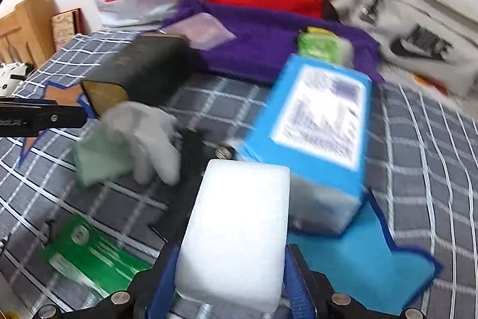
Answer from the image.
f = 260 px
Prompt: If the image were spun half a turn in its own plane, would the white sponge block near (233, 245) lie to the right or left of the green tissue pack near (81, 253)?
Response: Left.

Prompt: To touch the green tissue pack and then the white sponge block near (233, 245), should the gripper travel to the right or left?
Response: Right.

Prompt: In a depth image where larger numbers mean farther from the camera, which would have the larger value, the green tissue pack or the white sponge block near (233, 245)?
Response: The green tissue pack.

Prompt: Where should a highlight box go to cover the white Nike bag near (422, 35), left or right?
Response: Right.

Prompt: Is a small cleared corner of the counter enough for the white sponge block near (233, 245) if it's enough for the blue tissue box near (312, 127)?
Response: Yes.

